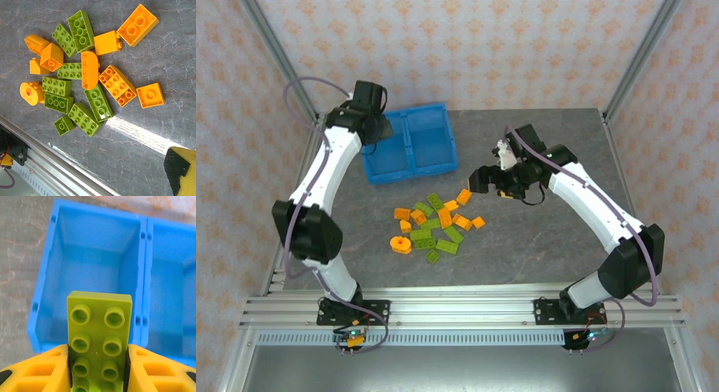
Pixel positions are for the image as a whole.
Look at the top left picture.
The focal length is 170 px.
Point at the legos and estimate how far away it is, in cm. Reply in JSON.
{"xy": [87, 83], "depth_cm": 28.2}
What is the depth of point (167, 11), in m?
0.231
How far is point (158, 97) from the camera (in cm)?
24.2
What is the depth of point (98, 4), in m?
0.287
